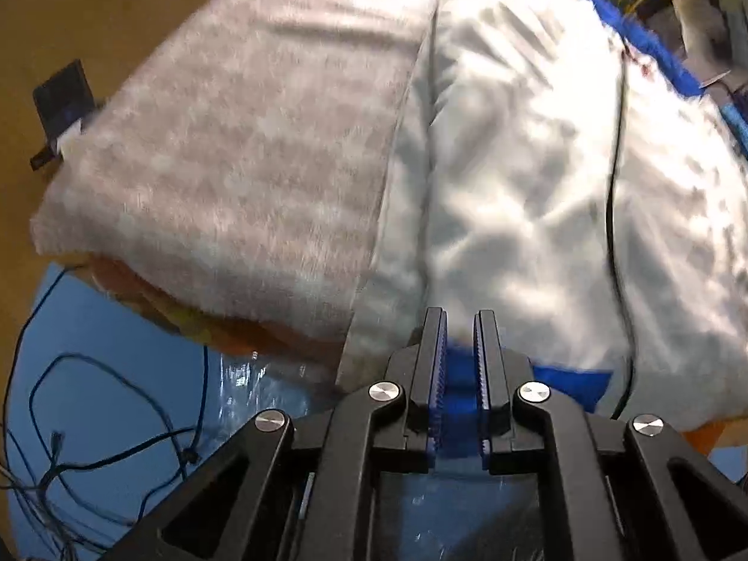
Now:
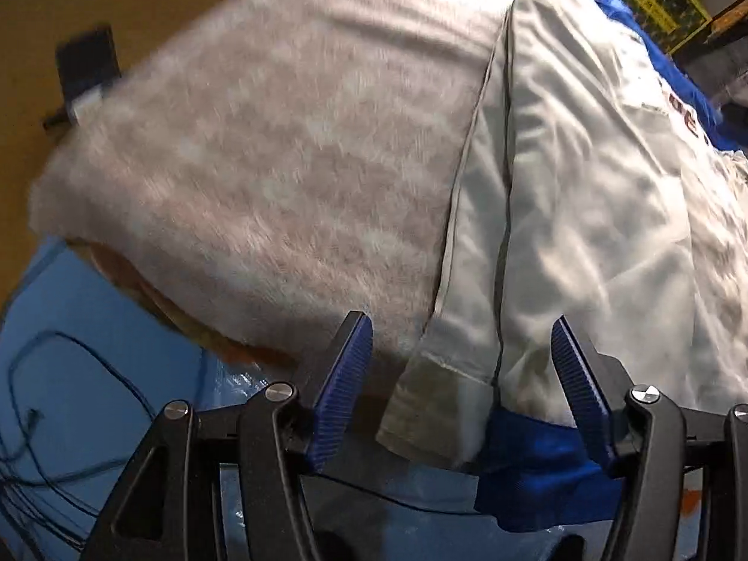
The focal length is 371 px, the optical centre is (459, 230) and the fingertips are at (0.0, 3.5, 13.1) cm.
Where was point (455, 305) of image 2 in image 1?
[390, 256]
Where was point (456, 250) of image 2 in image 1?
[390, 210]
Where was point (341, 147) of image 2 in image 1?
[289, 138]
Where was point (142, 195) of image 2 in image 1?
[127, 203]
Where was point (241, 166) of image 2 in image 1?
[205, 167]
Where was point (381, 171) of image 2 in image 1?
[324, 153]
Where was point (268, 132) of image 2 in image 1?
[225, 135]
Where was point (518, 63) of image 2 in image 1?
[438, 36]
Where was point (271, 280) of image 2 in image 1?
[235, 255]
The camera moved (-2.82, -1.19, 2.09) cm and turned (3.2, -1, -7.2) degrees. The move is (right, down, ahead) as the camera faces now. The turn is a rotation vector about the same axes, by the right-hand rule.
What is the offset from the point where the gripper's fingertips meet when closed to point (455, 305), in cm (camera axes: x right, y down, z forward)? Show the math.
In image 1: (390, 256)
Lens distortion: small
With the camera's turn undone = (390, 256) rotated by (-3.2, 1, 7.2) degrees = (392, 268)
Parallax in x = 392 − 455 = -63 px
Pixels from centre = 392 − 459 = -67 px
Depth = (focal length × move right − pixels from centre × move ahead) ÷ parallax = (371 × (-2.82) − (-67) × 2.09) ÷ (-63) = (-1046.22 − (-140.03)) ÷ (-63) = -906.19 ÷ (-63) = 14.4 cm
Right of the camera = (x − centre x) × depth ÷ focal length = (455 − 459) × 14.4 ÷ 371 = -0.2 cm
Down from the camera = (y − centre y) × depth ÷ focal length = (305 − 230) × 14.4 ÷ 371 = 2.9 cm
Offset = (right, down, depth) − fingertips = (-0.2, 2.9, 14.4) − (0.0, 3.5, 13.1) = (-0.2, -0.6, 1.3) cm
Is that point where the fingertips would close? maybe
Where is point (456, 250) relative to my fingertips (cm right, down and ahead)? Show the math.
In image 1: (390, 210)
Lens distortion: small
With the camera's turn undone = (390, 210) rotated by (-3.2, 1, 7.2) degrees = (399, 223)
Parallax in x = 399 − 456 = -57 px
Pixels from centre = 399 − 459 = -60 px
Depth = (focal length × move right − pixels from centre × move ahead) ÷ parallax = (371 × (-2.82) − (-60) × 2.09) ÷ (-57) = (-1046.22 − (-125.4)) ÷ (-57) = -920.82 ÷ (-57) = 16.2 cm
Right of the camera = (x − centre x) × depth ÷ focal length = (456 − 459) × 16.2 ÷ 371 = -0.1 cm
Down from the camera = (y − centre y) × depth ÷ focal length = (250 − 230) × 16.2 ÷ 371 = 0.9 cm
Offset = (right, down, depth) − fingertips = (-0.1, 0.9, 16.2) − (0.0, 3.5, 13.1) = (-0.1, -2.6, 3.1) cm
Is that point where the fingertips would close? no
